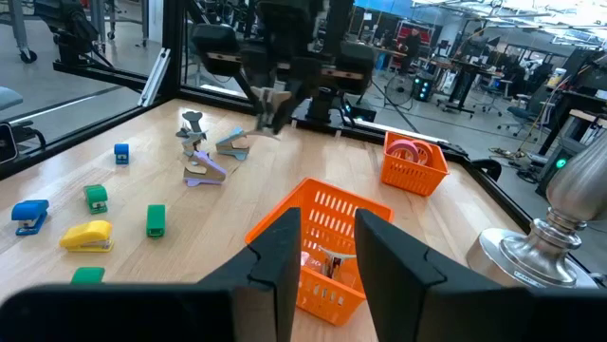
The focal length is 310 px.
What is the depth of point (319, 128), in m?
0.72
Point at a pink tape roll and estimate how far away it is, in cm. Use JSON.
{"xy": [401, 148], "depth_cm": 58.5}
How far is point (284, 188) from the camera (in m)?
0.46
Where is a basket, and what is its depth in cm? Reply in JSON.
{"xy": [413, 177], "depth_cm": 52.4}
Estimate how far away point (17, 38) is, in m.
2.75
